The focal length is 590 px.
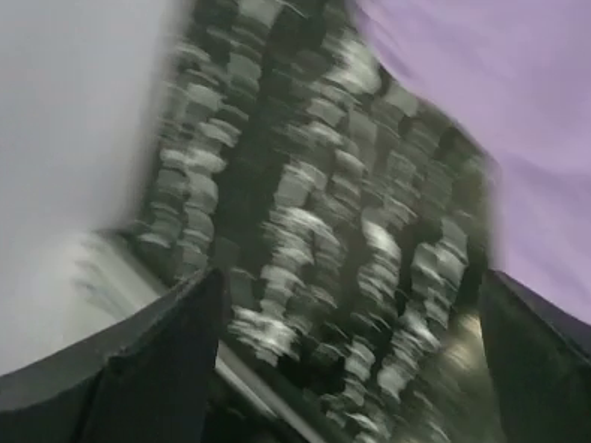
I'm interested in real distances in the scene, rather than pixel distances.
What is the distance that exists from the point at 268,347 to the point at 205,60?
0.296 metres

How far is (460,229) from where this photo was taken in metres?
0.427

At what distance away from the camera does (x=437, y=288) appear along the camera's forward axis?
445 mm

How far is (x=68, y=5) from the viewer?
57.9 cm

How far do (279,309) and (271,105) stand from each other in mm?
192

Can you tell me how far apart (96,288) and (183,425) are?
71.0 cm

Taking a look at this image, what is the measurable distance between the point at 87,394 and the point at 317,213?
445 millimetres

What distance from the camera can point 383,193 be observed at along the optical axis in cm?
47.2

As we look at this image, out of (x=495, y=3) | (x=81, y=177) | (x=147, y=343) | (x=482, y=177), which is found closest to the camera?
(x=147, y=343)

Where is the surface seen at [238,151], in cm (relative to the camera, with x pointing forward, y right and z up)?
(58.4, -5.5, 6.9)

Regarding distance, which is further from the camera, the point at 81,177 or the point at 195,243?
the point at 81,177

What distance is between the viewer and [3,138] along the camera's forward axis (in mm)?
612

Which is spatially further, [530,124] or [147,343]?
[530,124]

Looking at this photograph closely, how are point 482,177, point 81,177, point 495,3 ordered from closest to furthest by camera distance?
point 495,3 → point 482,177 → point 81,177

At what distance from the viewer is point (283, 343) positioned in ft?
1.855

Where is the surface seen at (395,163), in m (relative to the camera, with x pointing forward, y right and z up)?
(0.461, 0.080, 0.046)

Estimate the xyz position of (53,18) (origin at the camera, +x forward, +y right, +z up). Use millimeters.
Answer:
(578, -230, 194)

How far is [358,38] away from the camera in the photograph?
1.558 feet

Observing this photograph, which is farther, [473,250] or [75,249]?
[75,249]

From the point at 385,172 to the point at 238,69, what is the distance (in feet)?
0.648

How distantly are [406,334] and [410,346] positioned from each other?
10 mm

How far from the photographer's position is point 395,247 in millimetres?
468

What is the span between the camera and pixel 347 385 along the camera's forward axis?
1.691 ft
